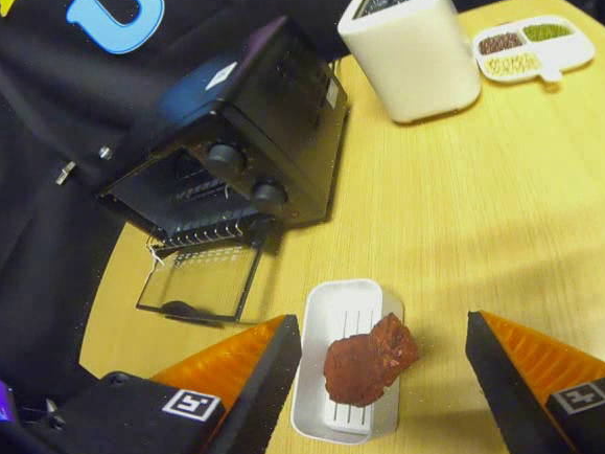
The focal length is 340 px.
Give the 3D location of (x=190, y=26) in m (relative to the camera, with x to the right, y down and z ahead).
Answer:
(-0.323, -0.561, 0.706)

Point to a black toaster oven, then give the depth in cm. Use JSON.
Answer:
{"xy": [241, 142], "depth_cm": 30.0}

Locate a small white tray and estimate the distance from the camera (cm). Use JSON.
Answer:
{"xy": [338, 312], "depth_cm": 29.5}

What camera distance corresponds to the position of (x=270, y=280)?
0.39 metres

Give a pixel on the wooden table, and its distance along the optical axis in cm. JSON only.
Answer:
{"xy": [586, 210], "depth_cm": 20.4}

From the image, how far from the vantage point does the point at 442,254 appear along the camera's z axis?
27.6 cm

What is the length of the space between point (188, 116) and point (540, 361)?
33.5 cm

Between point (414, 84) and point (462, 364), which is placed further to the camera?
point (414, 84)

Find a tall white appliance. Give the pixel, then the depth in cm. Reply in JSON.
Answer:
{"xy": [411, 43], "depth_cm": 28.7}

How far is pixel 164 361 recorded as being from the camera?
44.8 cm

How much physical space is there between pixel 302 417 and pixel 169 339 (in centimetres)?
29.7

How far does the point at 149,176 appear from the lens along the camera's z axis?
0.53 metres

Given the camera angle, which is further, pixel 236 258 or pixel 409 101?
pixel 236 258

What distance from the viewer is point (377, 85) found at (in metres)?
0.36

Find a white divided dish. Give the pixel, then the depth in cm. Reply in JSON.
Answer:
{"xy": [534, 48], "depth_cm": 29.6}

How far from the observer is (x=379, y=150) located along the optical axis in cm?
39.5

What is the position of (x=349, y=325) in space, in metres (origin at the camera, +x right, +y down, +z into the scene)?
(0.037, 0.098, 0.283)

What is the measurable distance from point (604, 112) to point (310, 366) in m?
0.39

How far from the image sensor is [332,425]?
0.798 ft

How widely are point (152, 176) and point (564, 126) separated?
58.1 cm

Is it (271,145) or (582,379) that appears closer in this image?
(582,379)

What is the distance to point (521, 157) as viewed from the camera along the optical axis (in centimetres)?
26.7
